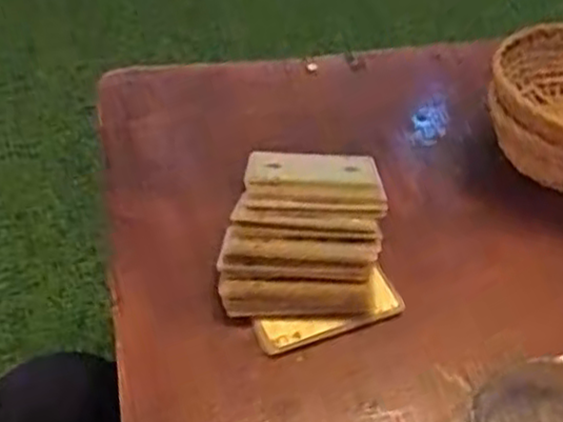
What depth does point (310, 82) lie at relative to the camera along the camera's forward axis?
1.953ft

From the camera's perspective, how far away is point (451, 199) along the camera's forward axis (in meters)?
0.51

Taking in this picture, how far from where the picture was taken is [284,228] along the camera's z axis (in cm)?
44.4

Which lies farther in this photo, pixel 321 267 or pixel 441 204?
pixel 441 204

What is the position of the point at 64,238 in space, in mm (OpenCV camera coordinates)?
(-250, 32, 867)

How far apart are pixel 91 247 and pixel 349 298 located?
51.0 centimetres

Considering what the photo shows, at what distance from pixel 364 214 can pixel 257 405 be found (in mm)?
133

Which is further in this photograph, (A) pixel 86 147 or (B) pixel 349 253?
(A) pixel 86 147

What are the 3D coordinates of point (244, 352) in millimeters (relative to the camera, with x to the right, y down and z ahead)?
(-21, 79, 417)

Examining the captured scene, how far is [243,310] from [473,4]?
2.976ft

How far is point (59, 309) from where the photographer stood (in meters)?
0.80

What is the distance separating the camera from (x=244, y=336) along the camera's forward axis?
0.42 m

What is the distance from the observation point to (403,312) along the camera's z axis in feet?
1.45

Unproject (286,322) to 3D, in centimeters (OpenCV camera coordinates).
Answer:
(0.3, 6.4, 42.3)

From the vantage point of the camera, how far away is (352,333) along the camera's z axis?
427 mm

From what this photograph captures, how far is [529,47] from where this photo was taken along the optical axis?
536 millimetres

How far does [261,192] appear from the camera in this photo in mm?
472

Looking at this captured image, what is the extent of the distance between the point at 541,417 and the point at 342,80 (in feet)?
1.05

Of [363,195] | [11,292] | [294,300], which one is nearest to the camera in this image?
[294,300]

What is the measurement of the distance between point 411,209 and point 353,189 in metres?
0.05

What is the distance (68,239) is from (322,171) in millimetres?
460

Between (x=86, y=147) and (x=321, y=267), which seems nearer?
(x=321, y=267)

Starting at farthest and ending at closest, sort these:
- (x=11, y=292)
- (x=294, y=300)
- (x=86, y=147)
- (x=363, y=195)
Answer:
(x=86, y=147) > (x=11, y=292) > (x=363, y=195) > (x=294, y=300)
